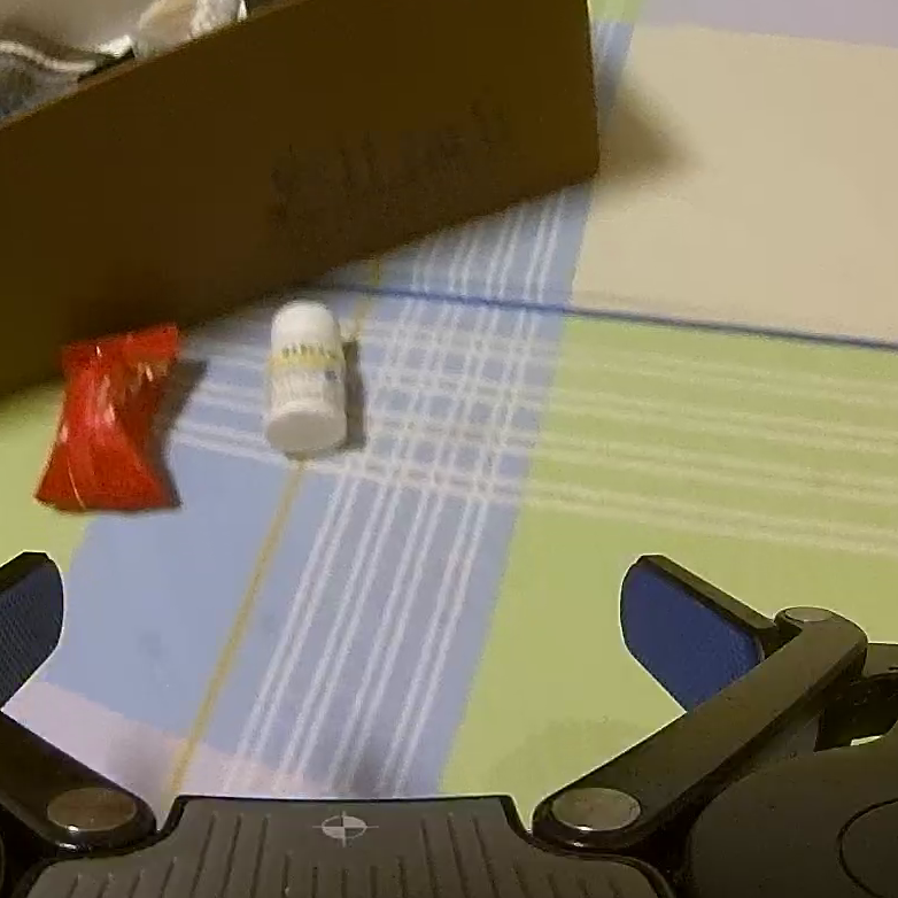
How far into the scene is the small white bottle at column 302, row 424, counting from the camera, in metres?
0.28 m
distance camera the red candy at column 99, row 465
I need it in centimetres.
29 cm
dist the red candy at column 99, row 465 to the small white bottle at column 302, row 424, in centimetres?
7 cm
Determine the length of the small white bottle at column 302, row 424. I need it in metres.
0.05 m
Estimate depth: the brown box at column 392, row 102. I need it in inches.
11 in
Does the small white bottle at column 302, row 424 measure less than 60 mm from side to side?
yes
